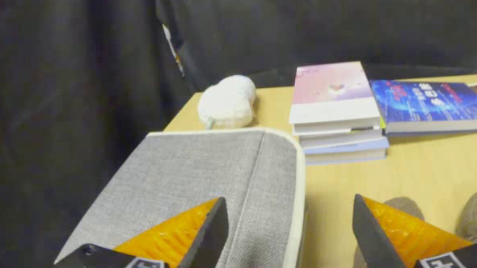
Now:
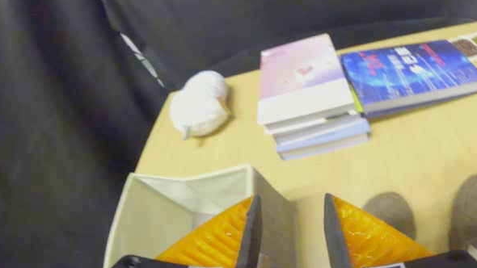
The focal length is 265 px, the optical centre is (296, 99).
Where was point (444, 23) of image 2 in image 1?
[463, 72]
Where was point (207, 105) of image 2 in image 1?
[237, 103]
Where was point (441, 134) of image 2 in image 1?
[451, 159]
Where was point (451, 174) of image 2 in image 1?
[459, 193]
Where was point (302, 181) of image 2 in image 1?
[321, 182]
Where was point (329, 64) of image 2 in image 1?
[359, 85]
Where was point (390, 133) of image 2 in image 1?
[406, 154]
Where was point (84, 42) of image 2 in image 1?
[128, 23]
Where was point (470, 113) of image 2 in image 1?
out of view
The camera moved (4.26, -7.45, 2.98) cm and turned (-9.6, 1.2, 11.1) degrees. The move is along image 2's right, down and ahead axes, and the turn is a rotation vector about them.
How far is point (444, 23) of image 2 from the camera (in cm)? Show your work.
Same point in image 1: (463, 72)
Lens distortion: too large to triangulate
Depth by eye ≈ 78.3 cm
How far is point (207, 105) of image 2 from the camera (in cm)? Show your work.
Same point in image 1: (237, 103)
Lens distortion: small
Corrected for the turn = (237, 103) rotated by (9.6, -1.2, -11.1) degrees = (228, 71)
Shift in y = 71 − 105 = -34 px
Pixels from centre = 71 − 99 = -28 px
Depth = (focal length × move down − pixels from centre × move ahead) ÷ shift = (265 × (-7.45) − (-28) × 2.98) ÷ (-34) = (-1974.25 − (-83.44)) ÷ (-34) = -1890.81 ÷ (-34) = 55.6 cm
